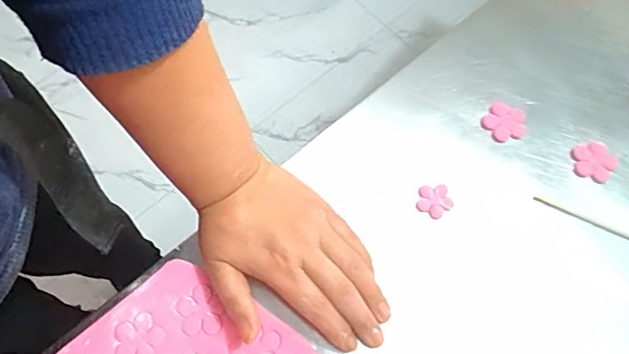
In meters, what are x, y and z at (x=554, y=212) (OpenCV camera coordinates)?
(0.185, 0.027, 0.379)

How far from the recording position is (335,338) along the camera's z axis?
0.32 meters

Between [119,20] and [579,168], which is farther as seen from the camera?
[579,168]

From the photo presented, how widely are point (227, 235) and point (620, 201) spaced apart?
300 mm

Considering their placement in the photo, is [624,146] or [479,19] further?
[479,19]

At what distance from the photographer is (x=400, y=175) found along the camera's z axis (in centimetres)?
41.2

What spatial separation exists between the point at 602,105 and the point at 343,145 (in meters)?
0.22

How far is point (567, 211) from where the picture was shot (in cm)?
37.8

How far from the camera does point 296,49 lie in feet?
4.60

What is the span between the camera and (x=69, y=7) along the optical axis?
0.21 metres

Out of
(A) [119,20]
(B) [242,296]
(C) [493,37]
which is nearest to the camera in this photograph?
(A) [119,20]

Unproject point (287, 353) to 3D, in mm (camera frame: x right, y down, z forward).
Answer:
(-18, 120, 332)

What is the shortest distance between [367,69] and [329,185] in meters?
1.02

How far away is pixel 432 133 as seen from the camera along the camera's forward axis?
16.03 inches

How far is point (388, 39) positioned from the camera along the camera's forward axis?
142.6cm

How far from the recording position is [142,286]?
34.8 centimetres

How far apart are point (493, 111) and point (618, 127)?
4.02 inches

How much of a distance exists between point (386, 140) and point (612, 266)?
19.9 cm

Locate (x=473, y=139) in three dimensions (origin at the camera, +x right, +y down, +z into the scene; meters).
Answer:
(0.130, -0.031, 0.403)

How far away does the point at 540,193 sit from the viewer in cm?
38.3

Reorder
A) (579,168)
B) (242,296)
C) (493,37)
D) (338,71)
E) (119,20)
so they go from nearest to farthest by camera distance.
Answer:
1. (119,20)
2. (242,296)
3. (579,168)
4. (493,37)
5. (338,71)

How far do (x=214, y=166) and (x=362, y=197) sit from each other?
0.15 m

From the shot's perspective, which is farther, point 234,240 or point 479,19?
point 479,19
